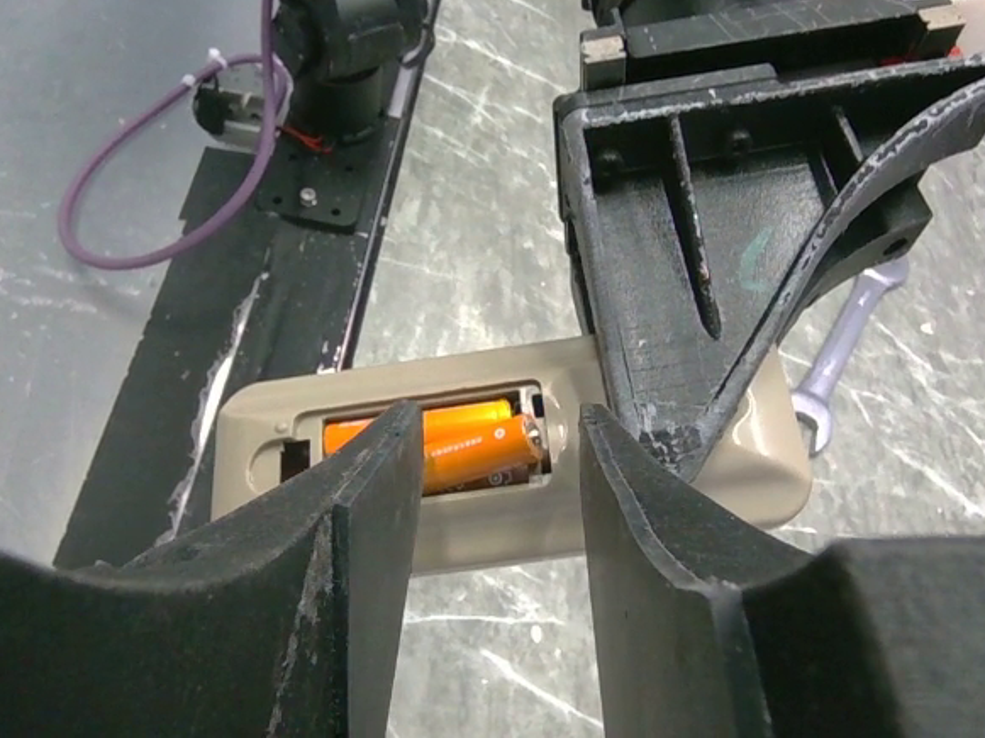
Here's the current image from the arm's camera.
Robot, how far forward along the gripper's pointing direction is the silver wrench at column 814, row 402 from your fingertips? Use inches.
8.5 inches
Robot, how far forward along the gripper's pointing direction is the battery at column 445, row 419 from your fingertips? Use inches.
0.3 inches
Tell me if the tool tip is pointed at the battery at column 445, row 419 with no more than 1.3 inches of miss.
Yes
